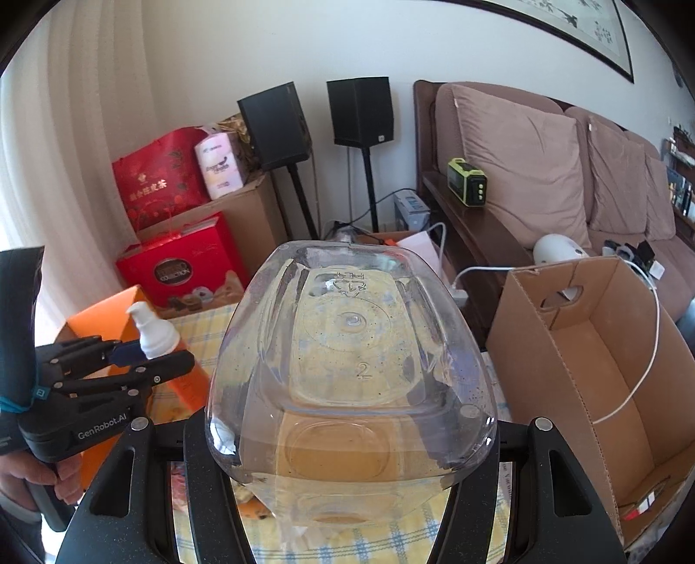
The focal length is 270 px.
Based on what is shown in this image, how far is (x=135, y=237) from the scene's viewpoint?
21.91 inches

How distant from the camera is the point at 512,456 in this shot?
0.06 metres

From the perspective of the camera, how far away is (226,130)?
24.75 inches

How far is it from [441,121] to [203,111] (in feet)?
2.72

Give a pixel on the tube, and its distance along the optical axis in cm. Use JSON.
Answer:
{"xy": [160, 338], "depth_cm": 15.5}

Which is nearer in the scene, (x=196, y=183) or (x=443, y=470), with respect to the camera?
(x=443, y=470)

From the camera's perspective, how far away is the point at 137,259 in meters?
0.52

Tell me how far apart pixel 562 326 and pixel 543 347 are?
21.6 cm

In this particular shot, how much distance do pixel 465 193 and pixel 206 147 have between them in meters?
0.63

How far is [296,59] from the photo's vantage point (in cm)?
65.0

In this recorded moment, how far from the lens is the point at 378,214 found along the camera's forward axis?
3.381 ft

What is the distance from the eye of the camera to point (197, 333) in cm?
35.4

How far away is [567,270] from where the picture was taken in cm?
26.2

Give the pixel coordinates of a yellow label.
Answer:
(352,381)

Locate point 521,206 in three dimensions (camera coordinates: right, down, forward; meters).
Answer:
(0.522, -0.236, 0.618)

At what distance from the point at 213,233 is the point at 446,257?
22.38 inches

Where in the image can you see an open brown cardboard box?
[607,368]

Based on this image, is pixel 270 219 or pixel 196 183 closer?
pixel 196 183

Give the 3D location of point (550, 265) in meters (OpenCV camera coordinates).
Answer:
(0.265, -0.029, 0.261)
